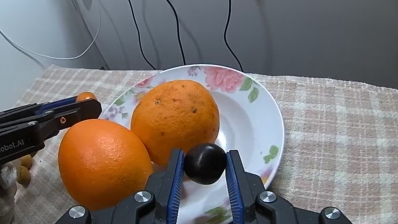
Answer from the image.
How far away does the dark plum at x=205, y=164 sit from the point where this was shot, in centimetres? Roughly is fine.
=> Approximately 11 cm
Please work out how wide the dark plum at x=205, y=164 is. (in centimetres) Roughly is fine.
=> Approximately 2 cm
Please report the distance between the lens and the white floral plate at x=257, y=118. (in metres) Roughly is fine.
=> Approximately 0.18 m
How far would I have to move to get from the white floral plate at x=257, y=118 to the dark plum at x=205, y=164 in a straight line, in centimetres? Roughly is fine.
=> Approximately 9 cm
